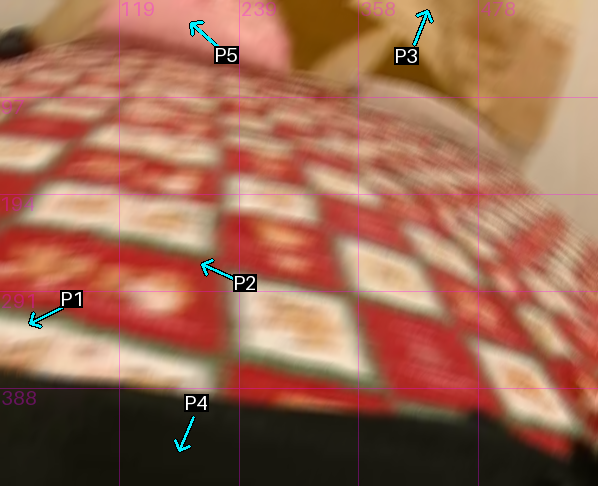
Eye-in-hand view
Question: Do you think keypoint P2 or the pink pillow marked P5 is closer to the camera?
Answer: keypoint P2

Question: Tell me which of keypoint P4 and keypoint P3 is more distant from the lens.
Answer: keypoint P3

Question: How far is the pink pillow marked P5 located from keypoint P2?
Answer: 121.7 cm

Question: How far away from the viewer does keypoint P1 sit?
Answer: 20.8 cm

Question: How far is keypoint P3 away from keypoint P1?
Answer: 191.4 cm

